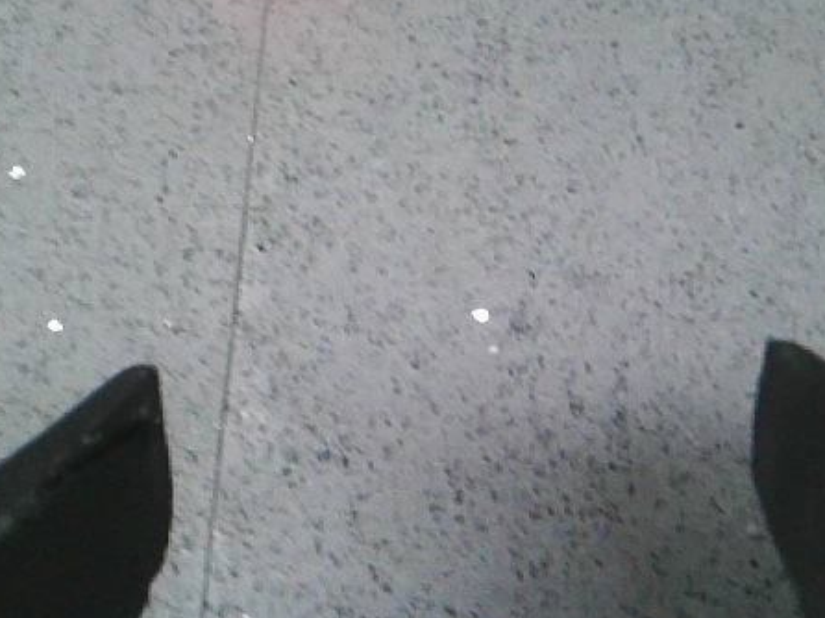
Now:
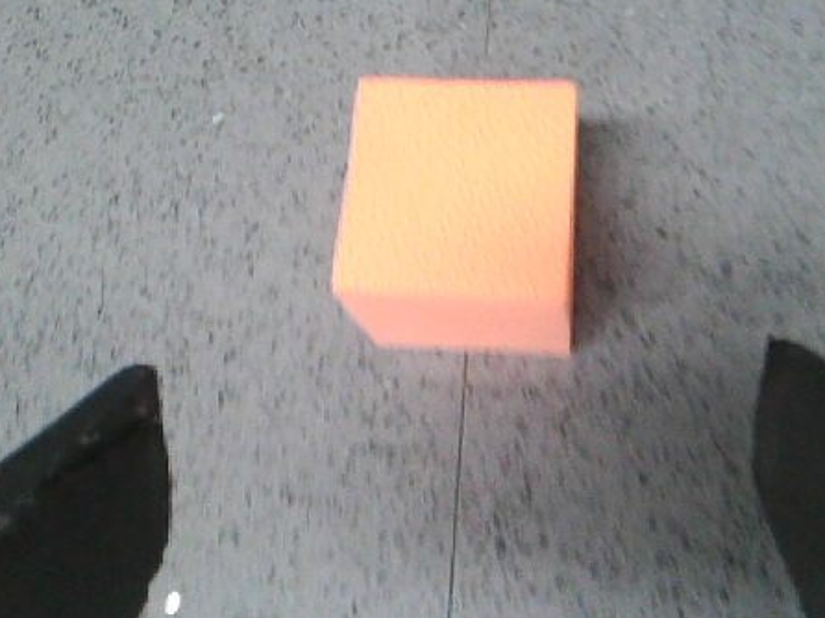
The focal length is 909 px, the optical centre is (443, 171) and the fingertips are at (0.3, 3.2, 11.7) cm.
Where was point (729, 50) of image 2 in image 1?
out of view
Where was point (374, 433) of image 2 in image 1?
[190, 39]
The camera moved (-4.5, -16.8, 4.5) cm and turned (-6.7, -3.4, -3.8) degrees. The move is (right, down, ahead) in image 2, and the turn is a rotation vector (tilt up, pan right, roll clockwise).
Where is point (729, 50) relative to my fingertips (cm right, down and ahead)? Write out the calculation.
Match in image 1: out of view, so can't triangulate
Estimated depth ~ 30.9 cm
Right of the camera = (x - centre x) * depth / focal length = (729 - 443) * 30.9 / 909 = 9.7 cm
Down from the camera = (y - centre y) * depth / focal length = (50 - 171) * 30.9 / 909 = -4.1 cm
From the fingertips = (right, down, depth) - fingertips = (9.7, -4.1, 30.9) - (0.3, 3.2, 11.7) = (9.4, -7.3, 19.2) cm
Would closing now pinch that exact spot? no
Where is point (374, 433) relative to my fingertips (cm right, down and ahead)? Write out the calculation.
Match in image 1: (190, 39)
Lens distortion: small
Without the rotation = (190, 39) rotated by (6.7, 3.4, 3.8) degrees = (255, -84)
Disparity in y = -84 - 433 = -517 px
Pixels from centre = -84 - 171 = -255 px
Depth = (focal length * move down - pixels from centre * move ahead) / disparity = (909 * (-16.8) - (-255) * 4.5) / (-517) = (-15271.2 - (-1147.5)) / (-517) = -14123.7 / (-517) = 27.3 cm
Right of the camera = (x - centre x) * depth / focal length = (374 - 443) * 27.3 / 909 = -2.1 cm
Down from the camera = (y - centre y) * depth / focal length = (433 - 171) * 27.3 / 909 = 7.9 cm
From the fingertips = (right, down, depth) - fingertips = (-2.1, 7.9, 27.3) - (0.3, 3.2, 11.7) = (-2.4, 4.7, 15.6) cm
Would closing now pinch that exact spot? no
